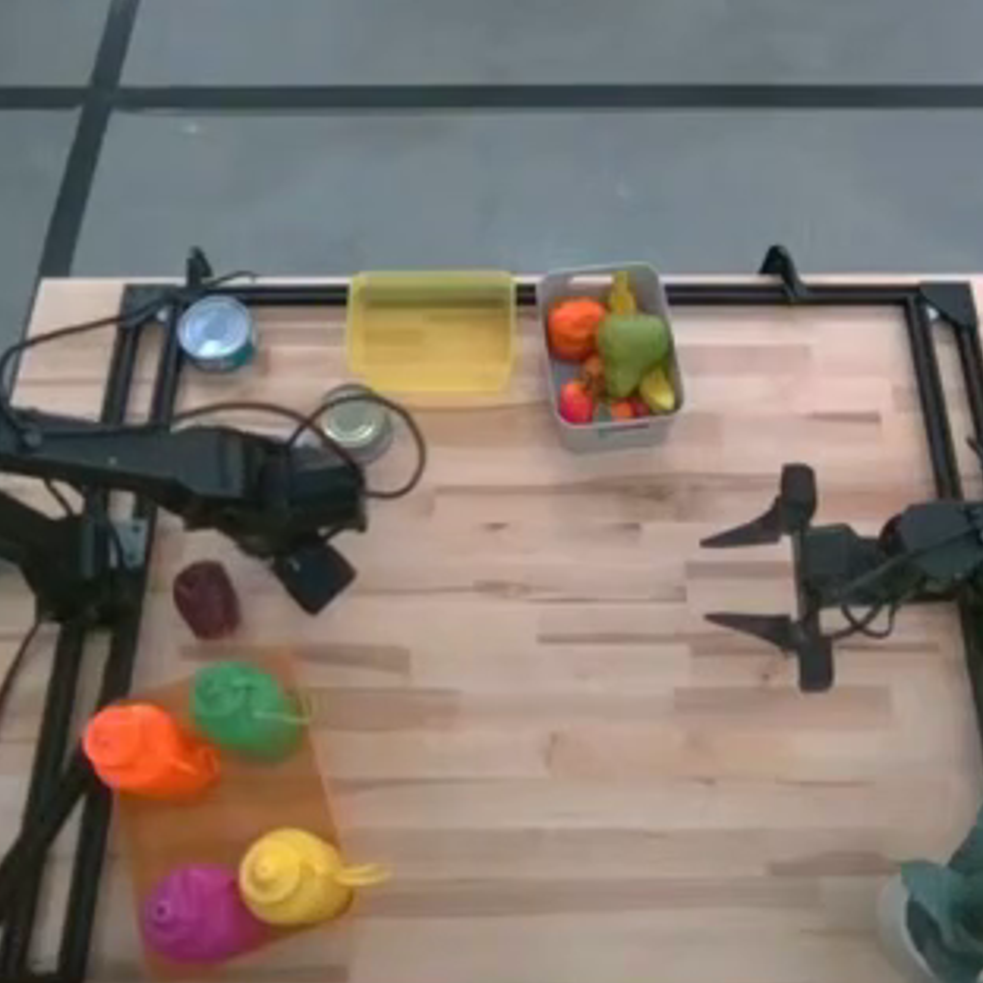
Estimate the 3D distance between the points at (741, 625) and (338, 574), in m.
0.38
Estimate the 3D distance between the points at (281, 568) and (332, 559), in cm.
6.1
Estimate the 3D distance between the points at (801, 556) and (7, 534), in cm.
65.6
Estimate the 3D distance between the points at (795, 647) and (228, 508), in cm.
47.1
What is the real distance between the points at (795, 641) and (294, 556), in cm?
46.6
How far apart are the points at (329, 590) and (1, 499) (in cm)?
29.1
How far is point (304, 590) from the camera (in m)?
0.95
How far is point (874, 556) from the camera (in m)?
0.82
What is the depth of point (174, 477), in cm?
76.5
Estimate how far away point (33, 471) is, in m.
0.72
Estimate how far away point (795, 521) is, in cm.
85.6
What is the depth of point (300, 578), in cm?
95.0
